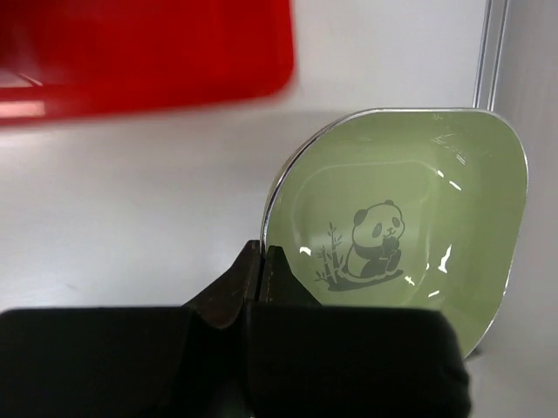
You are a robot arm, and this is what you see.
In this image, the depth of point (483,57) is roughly 0.375 meters.
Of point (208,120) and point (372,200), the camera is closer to point (372,200).
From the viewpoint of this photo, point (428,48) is 0.333 meters away.
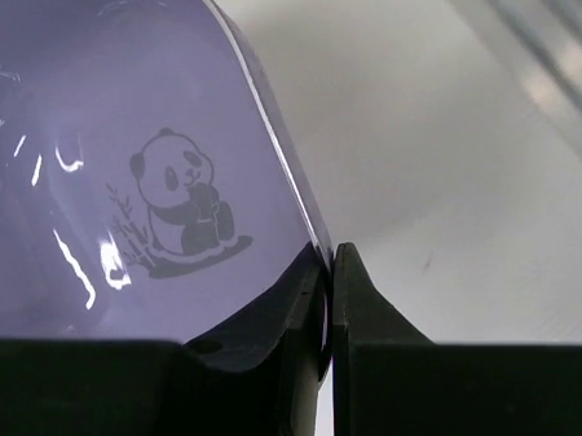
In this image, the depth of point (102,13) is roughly 0.172 meters.
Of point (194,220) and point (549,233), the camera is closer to point (194,220).
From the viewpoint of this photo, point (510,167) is 0.287 meters away.
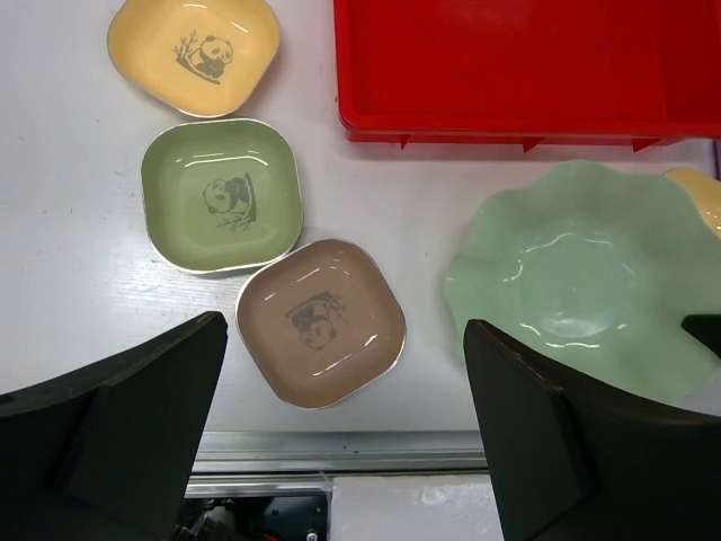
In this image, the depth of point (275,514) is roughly 0.418 meters.
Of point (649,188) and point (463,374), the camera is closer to point (649,188).
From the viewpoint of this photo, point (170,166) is 0.431 meters away.
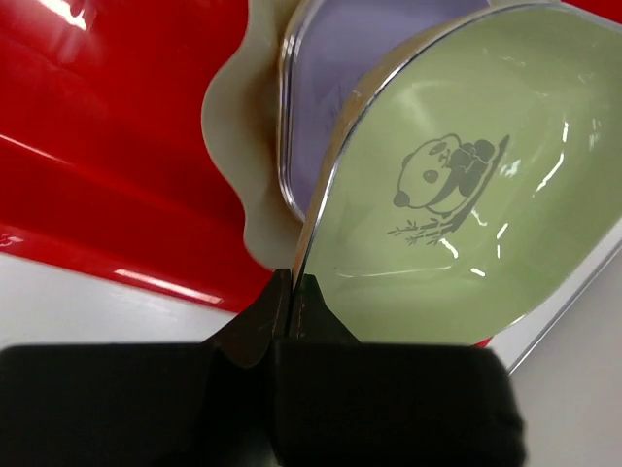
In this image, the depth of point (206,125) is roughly 0.169 meters.
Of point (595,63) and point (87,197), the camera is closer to point (595,63).
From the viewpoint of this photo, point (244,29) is 0.216 meters away.
